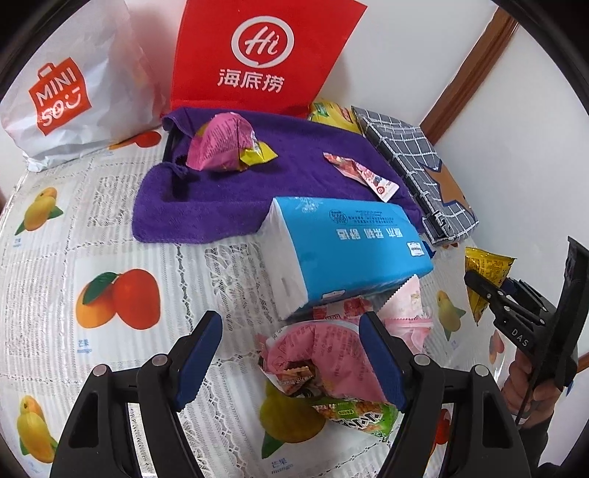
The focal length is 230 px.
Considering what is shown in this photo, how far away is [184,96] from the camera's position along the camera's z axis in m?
0.24

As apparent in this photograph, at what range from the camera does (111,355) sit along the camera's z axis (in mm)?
117

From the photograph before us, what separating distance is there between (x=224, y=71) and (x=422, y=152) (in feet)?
1.55

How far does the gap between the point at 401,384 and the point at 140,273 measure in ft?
0.63

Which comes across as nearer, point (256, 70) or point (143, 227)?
point (143, 227)

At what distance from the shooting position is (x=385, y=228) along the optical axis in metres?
0.19

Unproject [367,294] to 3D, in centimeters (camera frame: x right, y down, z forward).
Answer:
(6.8, 3.4, 19.0)

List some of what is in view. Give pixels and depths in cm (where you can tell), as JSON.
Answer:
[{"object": "small red-white packet", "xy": [363, 177], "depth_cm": 30.8}, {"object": "purple towel", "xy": [221, 206], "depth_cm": 17.7}, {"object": "blue tissue pack", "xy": [350, 250], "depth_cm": 16.5}, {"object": "crumpled pink packet", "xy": [221, 143], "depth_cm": 19.9}, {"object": "red paper bag", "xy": [265, 55]}, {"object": "white Miniso bag", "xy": [63, 92]}]

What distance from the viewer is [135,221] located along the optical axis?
0.17 metres

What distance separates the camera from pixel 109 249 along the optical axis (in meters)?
0.16

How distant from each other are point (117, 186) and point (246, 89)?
8.71 inches

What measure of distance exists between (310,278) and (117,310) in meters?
0.15

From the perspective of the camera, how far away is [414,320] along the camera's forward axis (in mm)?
177

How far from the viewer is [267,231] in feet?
0.63

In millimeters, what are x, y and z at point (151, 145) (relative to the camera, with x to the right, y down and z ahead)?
(-191, -152, 241)

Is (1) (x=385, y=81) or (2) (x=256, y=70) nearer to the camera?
(2) (x=256, y=70)

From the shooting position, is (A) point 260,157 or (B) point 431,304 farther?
(B) point 431,304

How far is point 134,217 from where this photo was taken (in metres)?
0.17
